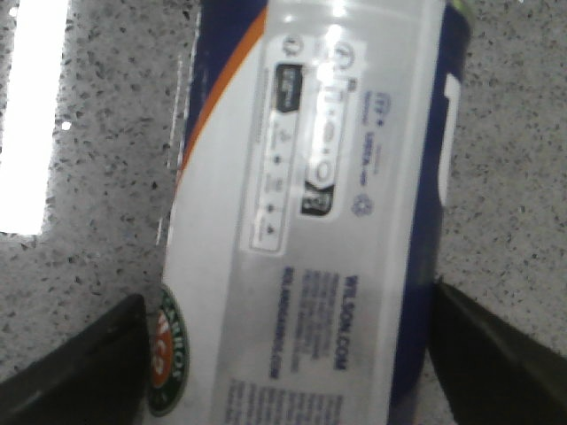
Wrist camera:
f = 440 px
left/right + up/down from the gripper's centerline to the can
right: 0.3 centimetres, up: 4.3 centimetres
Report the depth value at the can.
around 8.3 centimetres
